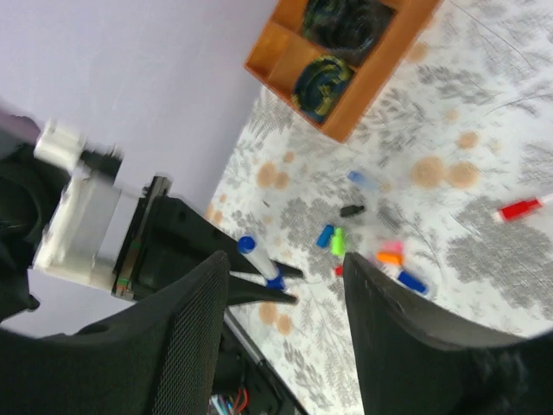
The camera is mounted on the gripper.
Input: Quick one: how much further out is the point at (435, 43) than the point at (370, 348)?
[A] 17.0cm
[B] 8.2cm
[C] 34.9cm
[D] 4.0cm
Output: C
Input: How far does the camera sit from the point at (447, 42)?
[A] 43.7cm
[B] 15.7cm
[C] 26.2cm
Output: A
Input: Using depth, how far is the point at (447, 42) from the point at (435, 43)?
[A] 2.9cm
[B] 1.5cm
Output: B
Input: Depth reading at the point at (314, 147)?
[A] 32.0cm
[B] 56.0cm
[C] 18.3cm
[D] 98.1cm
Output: B
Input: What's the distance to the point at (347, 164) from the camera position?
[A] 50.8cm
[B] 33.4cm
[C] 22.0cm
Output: A
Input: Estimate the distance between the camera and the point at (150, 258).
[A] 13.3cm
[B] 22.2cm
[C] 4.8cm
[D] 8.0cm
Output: B
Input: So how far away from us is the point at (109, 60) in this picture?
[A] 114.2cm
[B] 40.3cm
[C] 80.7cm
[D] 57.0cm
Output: D
